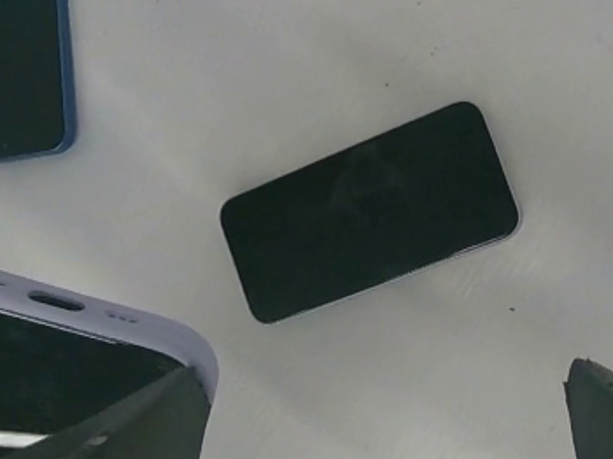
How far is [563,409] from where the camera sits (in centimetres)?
30.1

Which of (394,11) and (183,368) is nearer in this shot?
(183,368)

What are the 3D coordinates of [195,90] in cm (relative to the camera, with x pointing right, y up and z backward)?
(-5.8, 7.3, -38.4)

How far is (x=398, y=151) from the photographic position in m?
0.334

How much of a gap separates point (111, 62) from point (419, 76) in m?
0.177

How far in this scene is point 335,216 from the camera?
0.344 metres

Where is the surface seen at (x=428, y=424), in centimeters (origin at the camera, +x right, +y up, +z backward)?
(6.0, -9.6, -32.5)

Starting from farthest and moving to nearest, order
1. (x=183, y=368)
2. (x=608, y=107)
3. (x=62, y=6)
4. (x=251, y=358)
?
(x=62, y=6) → (x=251, y=358) → (x=608, y=107) → (x=183, y=368)

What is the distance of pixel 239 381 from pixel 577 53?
0.234 metres

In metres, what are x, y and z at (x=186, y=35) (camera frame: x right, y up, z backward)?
(-0.063, 0.103, -0.388)

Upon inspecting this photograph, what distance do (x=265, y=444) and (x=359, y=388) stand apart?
0.203 feet

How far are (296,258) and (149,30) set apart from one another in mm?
154

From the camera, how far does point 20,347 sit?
0.150 metres

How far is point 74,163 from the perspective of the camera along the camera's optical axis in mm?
412

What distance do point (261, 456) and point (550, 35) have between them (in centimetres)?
25.4

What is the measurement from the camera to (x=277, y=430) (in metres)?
0.355

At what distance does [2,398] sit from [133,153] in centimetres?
25.6

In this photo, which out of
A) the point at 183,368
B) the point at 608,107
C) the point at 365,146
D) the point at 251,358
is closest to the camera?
the point at 183,368

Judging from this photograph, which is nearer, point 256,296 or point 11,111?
point 256,296

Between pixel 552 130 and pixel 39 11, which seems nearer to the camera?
pixel 552 130

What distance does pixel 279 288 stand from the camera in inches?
13.84

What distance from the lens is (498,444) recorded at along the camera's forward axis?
1.020 ft

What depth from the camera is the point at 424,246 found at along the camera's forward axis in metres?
0.326
